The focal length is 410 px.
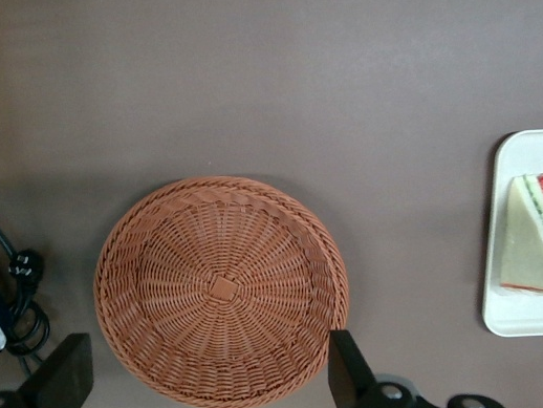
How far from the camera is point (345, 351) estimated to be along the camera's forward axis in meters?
0.130

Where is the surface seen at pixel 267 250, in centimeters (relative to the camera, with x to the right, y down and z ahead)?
(-0.5, 5.6, 49.2)

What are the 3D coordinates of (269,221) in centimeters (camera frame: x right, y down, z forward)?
(-0.2, 2.1, 48.7)

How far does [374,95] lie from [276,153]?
130 millimetres

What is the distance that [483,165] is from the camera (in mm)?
489

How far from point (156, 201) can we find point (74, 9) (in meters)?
0.231

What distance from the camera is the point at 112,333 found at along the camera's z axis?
476 millimetres

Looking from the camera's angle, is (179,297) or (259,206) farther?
(179,297)

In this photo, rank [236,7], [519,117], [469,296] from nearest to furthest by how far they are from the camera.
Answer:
[236,7], [519,117], [469,296]

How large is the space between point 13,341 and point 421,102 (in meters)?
0.582

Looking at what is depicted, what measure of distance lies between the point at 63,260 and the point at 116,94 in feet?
0.725

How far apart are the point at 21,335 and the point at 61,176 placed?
226mm

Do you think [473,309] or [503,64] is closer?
[503,64]

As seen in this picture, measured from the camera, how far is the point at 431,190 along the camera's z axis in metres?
0.495

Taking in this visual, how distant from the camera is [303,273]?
1.653 feet

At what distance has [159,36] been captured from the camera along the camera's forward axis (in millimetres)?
448

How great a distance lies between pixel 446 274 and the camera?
20.58 inches

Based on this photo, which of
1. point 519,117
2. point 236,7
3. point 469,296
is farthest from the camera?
point 469,296

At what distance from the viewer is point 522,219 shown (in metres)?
0.471

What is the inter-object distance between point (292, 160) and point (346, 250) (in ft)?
0.432

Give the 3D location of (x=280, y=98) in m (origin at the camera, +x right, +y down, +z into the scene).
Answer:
(0.010, -0.121, 0.466)

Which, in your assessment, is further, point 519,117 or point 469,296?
point 469,296

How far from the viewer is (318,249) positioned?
1.507 ft
